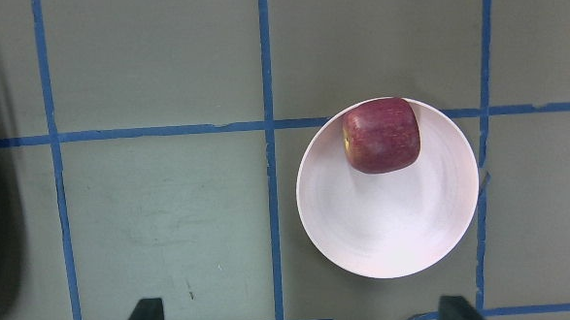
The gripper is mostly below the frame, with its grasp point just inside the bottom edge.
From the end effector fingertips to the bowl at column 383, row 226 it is 38.1 centimeters.
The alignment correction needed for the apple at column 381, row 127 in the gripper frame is 9.0 centimeters right and 4.8 centimeters up.
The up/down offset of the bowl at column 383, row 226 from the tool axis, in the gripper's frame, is 6.8 centimeters down.
